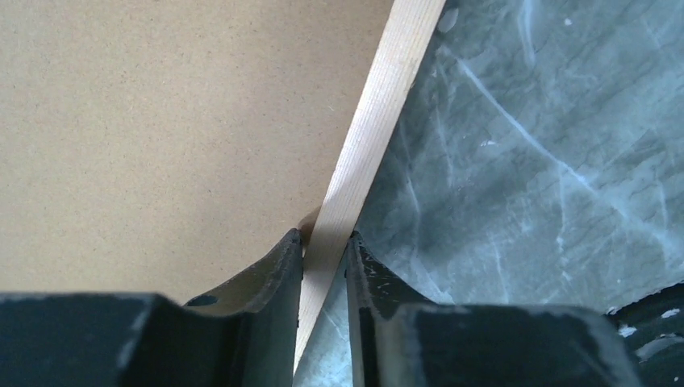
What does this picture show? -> A dark two-fingered gripper is around a pale wooden strip that lies between a flat tan surface and a grey-green veined surface.
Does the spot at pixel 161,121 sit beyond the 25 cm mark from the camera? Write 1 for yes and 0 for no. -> 0
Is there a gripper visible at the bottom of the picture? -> Yes, there is.
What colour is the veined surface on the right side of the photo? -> It is grey-green with paler veins.
